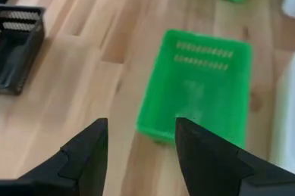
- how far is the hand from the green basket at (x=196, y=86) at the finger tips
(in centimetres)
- 26.8 centimeters
